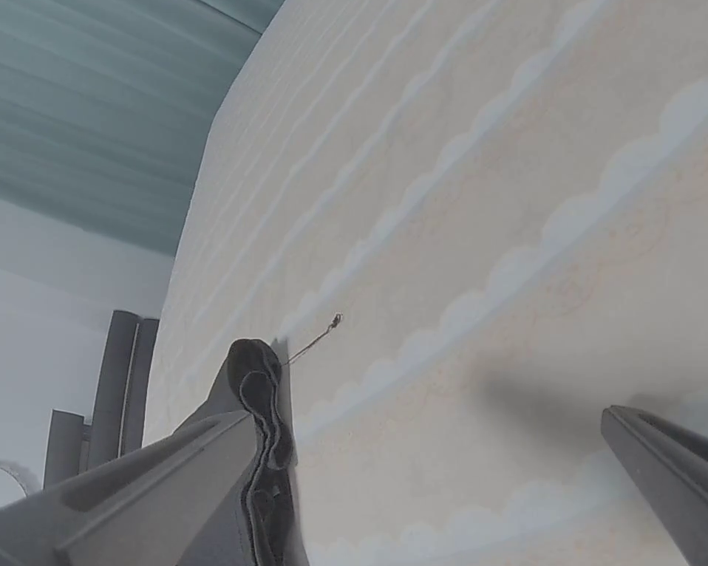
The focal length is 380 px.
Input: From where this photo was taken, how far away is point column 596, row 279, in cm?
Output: About 11 cm.
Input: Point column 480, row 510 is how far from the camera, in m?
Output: About 0.12 m.
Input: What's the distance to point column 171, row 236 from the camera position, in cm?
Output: About 237 cm.
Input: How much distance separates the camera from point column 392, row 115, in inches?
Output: About 9 in.
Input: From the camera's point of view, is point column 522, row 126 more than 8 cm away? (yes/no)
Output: Yes.
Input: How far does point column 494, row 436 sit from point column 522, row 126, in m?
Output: About 0.12 m.
